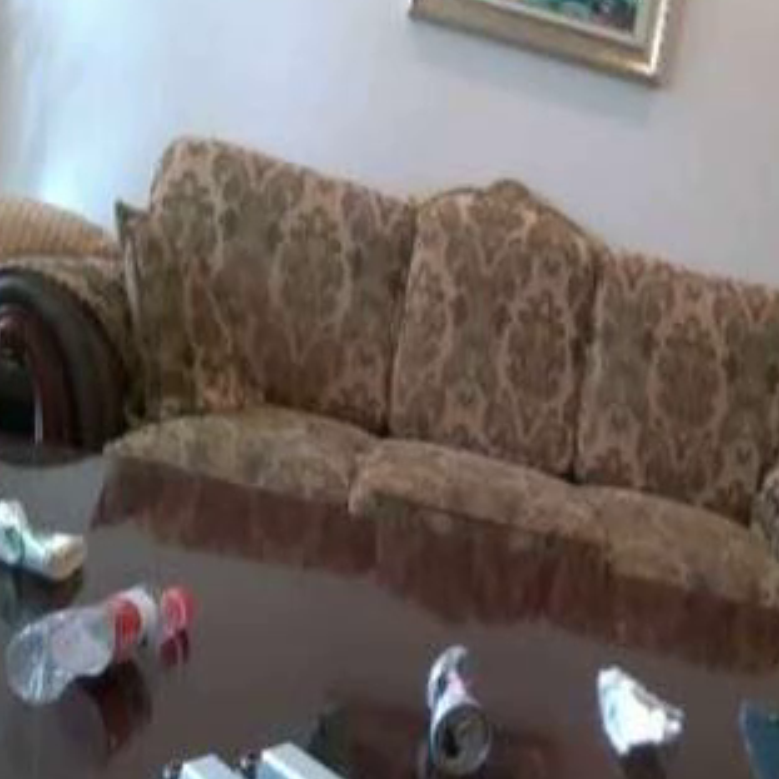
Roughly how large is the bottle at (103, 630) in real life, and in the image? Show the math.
Real size ~ 18.7 cm
Edge pixels: (10, 680), (180, 589)
Size in pixels = sqrt((180 - 10)**2 + (680 - 589)**2) = 193 px
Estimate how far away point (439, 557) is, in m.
1.299
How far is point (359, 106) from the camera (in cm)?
256.9
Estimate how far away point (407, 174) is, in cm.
259.6
